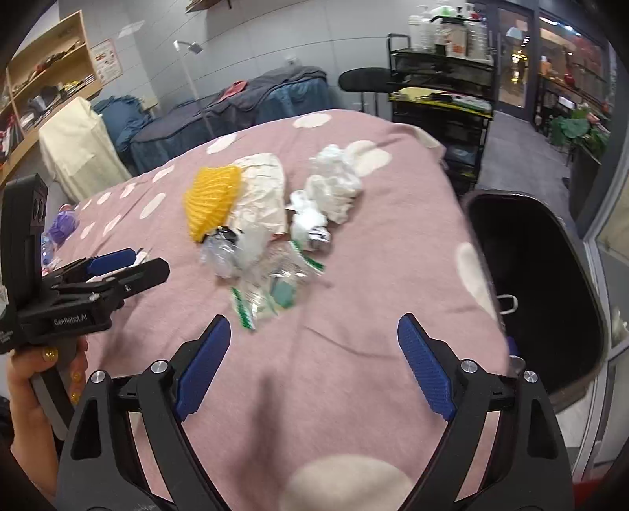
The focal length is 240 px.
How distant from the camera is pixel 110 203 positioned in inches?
21.43

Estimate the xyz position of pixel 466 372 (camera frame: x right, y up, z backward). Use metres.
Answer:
(0.052, -0.040, -0.064)

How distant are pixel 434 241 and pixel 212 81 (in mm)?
2166

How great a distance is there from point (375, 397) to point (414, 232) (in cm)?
13.0

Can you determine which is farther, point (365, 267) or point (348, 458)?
point (365, 267)

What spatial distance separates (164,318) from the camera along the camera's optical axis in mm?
186

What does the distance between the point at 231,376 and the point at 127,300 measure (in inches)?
6.87

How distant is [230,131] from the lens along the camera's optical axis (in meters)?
0.849

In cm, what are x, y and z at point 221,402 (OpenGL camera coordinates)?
(-5.9, -9.3, -12.3)

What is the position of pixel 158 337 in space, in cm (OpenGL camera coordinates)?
(-13.7, -7.2, -17.0)

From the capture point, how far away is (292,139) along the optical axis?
34.2cm

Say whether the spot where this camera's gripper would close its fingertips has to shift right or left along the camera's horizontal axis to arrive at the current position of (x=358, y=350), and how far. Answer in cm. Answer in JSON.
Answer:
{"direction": "right", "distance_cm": 2.4}

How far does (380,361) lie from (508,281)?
42.8cm

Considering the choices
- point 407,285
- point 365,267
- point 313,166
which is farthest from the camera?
point 313,166

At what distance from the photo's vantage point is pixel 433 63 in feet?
1.644

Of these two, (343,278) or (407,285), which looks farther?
(343,278)

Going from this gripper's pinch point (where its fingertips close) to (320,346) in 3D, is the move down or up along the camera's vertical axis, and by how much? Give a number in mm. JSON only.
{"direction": "down", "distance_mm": 20}

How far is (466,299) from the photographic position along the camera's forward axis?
14.0 centimetres

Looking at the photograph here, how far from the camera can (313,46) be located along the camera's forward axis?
39.28 inches

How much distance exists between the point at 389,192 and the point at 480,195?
0.583 feet

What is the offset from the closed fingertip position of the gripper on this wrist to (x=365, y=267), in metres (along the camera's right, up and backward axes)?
(0.036, 0.027, -0.050)

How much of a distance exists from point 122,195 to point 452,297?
0.808 metres

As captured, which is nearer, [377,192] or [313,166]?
[377,192]

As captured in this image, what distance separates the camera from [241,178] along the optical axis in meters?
0.269

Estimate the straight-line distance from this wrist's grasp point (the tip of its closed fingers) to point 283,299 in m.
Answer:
0.071

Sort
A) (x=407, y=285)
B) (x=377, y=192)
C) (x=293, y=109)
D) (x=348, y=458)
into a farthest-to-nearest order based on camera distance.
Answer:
(x=293, y=109)
(x=377, y=192)
(x=407, y=285)
(x=348, y=458)

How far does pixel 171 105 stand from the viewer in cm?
197.4
